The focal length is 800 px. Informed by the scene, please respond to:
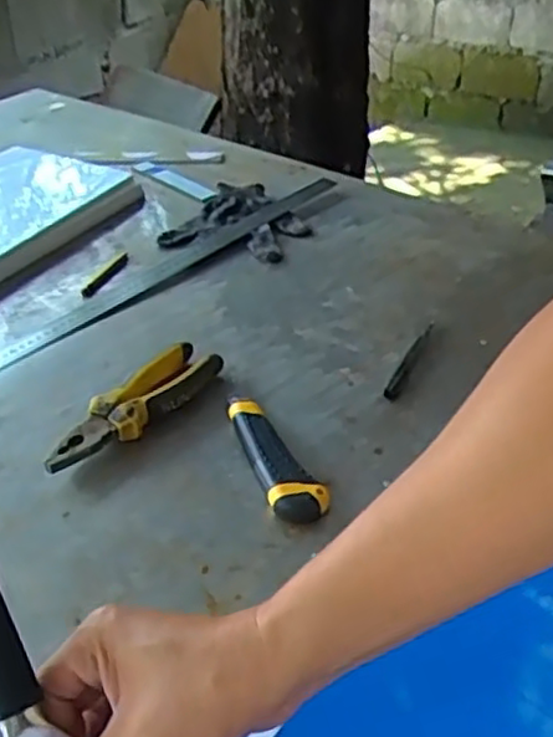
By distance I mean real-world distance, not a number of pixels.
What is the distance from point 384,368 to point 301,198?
34.8 centimetres

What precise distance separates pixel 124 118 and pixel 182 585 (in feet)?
3.035

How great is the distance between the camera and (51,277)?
878 millimetres

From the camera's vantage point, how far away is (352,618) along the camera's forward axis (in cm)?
34.7

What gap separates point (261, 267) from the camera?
89.8cm

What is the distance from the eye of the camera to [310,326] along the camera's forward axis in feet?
2.630

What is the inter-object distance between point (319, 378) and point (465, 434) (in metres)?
0.372

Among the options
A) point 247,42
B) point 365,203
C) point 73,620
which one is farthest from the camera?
point 247,42

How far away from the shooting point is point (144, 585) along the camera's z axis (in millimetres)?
536

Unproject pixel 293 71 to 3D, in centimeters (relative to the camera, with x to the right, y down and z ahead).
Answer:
(3.7, -66.4, 188.7)

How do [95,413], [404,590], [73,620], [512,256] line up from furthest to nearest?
[512,256]
[95,413]
[73,620]
[404,590]

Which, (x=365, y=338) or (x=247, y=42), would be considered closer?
(x=365, y=338)

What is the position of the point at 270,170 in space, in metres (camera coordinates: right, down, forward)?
(-0.009, -0.265, 1.117)

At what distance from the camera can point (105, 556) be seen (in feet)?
1.819

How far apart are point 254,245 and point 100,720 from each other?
24.86 inches

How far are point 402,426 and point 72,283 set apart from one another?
0.403m

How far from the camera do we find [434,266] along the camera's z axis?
90.7cm

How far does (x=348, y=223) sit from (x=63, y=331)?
15.19 inches

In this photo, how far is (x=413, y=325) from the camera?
80.1 centimetres

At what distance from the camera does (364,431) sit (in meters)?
0.671

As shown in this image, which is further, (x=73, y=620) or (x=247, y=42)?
(x=247, y=42)

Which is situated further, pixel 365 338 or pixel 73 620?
pixel 365 338

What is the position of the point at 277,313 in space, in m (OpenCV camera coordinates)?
(0.001, -0.054, 0.820)
